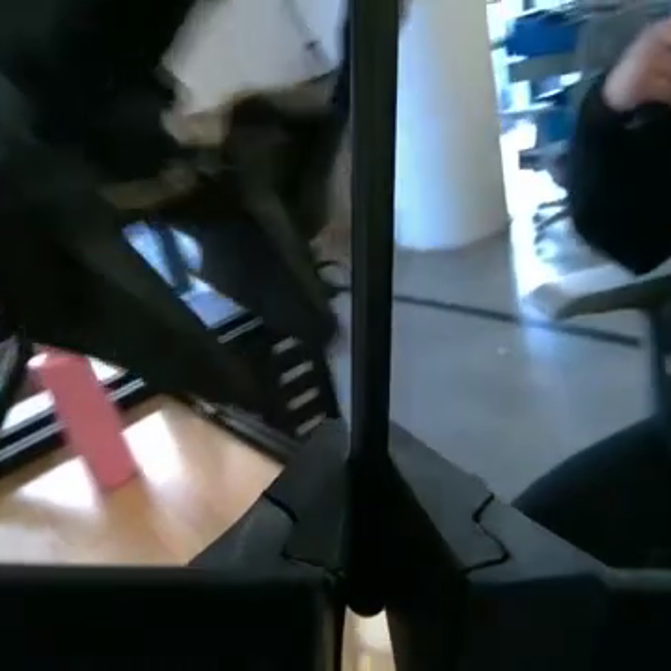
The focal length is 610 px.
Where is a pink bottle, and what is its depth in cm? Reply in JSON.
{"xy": [88, 412], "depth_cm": 53.9}
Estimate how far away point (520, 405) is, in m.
1.953
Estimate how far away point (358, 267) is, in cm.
8.4
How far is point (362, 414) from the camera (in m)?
0.088
